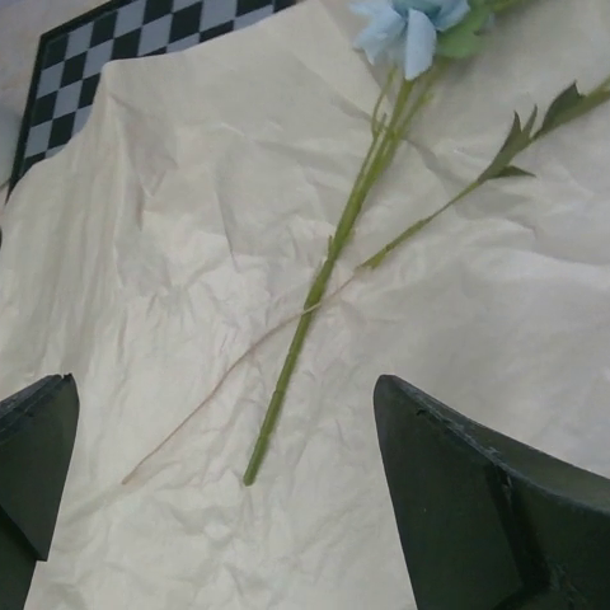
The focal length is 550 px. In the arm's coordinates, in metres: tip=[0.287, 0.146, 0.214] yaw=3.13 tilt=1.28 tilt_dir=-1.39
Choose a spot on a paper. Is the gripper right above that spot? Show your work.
Paper: at (569, 310)
Where the gripper would land: (419, 449)
Error right in the image: about 0.086 m
Error up in the image: about 0.066 m
Image right, in the arm's axes = (cos(yaw), sin(yaw)) = (cos(3.13), sin(3.13)) = (-1.000, 0.012)
Image up, in the arm's axes = (-sin(yaw), cos(yaw)) = (-0.012, -1.000)
Move = error right * image right + error up * image up = 0.086 * (-1.000, 0.012) + 0.066 * (-0.012, -1.000) = (-0.087, -0.065) m
Target = tip + move = (0.287, 0.146) + (-0.087, -0.065) = (0.200, 0.081) m
Length of the move = sqrt((-0.087)^2 + (-0.065)^2) = 0.109 m
Lined up (within 0.02 m)? 0.109 >= 0.02, so no
